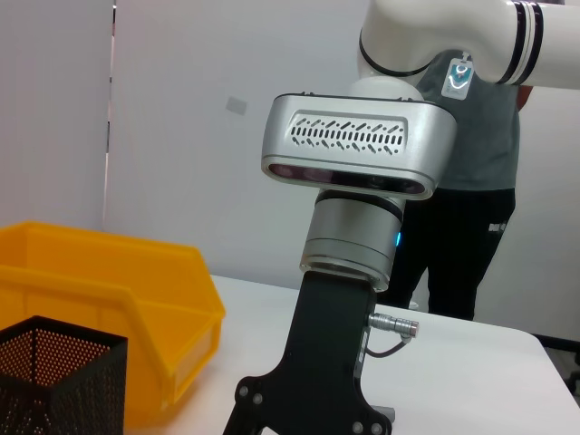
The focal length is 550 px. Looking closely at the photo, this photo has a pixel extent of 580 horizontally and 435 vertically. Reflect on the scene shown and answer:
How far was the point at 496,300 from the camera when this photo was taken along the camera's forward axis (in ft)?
8.64

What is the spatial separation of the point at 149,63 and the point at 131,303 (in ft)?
1.73

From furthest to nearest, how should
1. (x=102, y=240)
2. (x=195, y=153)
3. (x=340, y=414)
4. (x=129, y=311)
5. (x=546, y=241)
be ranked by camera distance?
(x=546, y=241), (x=195, y=153), (x=102, y=240), (x=129, y=311), (x=340, y=414)

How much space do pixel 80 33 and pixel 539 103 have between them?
7.077ft

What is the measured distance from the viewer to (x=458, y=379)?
0.59 meters

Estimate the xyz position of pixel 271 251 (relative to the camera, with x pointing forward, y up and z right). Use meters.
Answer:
(0.863, -0.050, -0.019)

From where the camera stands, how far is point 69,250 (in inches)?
21.60

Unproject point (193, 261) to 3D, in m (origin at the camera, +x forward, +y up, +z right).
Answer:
(0.525, -0.040, -0.086)

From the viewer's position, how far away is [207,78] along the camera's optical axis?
823mm

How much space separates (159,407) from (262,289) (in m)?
0.39

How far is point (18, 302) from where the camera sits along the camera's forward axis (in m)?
0.42

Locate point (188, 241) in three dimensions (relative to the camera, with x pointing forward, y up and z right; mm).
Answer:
(879, -35, -151)

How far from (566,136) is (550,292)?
0.72 m

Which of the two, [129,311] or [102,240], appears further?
[102,240]

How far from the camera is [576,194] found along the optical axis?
2448mm

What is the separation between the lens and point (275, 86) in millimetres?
811

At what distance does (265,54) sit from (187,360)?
1.645 feet

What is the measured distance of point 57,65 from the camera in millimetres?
682

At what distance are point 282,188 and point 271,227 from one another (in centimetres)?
6.4

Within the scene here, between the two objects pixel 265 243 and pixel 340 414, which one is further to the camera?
pixel 265 243

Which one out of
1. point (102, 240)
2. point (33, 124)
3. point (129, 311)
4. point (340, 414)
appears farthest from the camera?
point (33, 124)

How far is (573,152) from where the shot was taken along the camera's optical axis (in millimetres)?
2409

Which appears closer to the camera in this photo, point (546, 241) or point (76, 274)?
point (76, 274)
